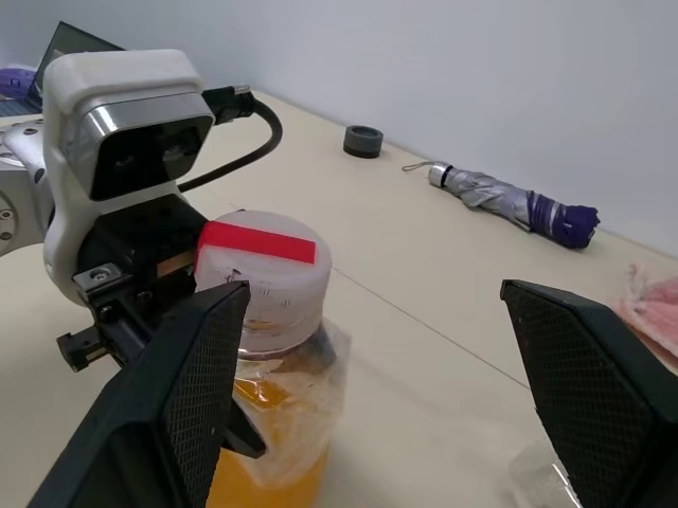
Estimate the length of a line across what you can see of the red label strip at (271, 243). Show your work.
Real span ≈ 3.8 cm
Endpoints: (201, 234), (315, 249)
Span in the image = sqrt((315 - 201)^2 + (249 - 234)^2) = 115 px
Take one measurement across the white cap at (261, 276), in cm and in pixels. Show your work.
Real span ≈ 5.1 cm
Endpoints: (248, 353), (273, 214)
Span in the image = sqrt((273 - 248)^2 + (353 - 214)^2) = 141 px
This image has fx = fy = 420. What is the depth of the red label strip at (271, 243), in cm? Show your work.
Distance from the camera = focal length * real span / span in the image = 420 * 3.8 / 115 = 13.9 cm
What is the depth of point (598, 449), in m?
0.067
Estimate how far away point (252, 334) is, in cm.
13.2
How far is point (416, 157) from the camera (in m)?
0.702
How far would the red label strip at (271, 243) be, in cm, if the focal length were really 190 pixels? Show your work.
Distance from the camera = focal length * real span / span in the image = 190 * 3.8 / 115 = 6.3 cm
